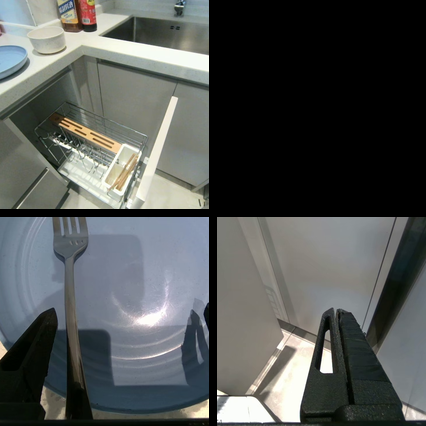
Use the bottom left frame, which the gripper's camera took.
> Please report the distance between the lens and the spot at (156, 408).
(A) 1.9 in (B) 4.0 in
(B) 4.0 in
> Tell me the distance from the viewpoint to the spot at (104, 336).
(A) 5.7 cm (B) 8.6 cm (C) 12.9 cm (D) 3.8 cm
(C) 12.9 cm
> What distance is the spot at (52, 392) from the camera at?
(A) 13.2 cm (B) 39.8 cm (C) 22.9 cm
(A) 13.2 cm
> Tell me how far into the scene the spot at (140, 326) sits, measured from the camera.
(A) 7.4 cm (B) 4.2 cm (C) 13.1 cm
(C) 13.1 cm
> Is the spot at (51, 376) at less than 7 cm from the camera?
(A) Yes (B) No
(B) No
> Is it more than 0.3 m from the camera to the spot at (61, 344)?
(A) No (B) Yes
(A) No
